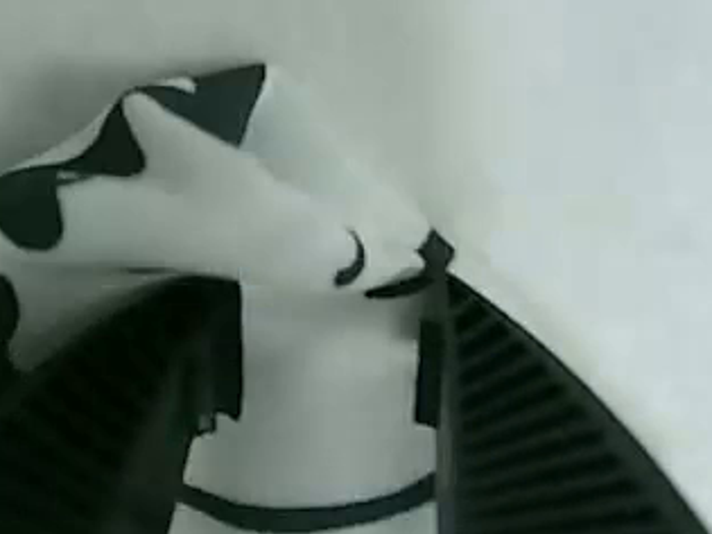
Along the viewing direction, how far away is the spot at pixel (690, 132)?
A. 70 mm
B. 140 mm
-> B
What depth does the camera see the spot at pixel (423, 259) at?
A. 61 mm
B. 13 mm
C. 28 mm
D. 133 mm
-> D
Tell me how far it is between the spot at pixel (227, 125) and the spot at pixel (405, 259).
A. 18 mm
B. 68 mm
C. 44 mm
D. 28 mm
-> D
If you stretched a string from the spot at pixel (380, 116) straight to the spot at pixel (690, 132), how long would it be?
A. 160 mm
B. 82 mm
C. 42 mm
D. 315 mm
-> C
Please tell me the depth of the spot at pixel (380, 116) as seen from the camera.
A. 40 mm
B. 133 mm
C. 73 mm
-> B
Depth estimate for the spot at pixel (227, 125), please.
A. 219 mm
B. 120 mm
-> B
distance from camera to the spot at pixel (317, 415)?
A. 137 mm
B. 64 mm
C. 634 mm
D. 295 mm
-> A
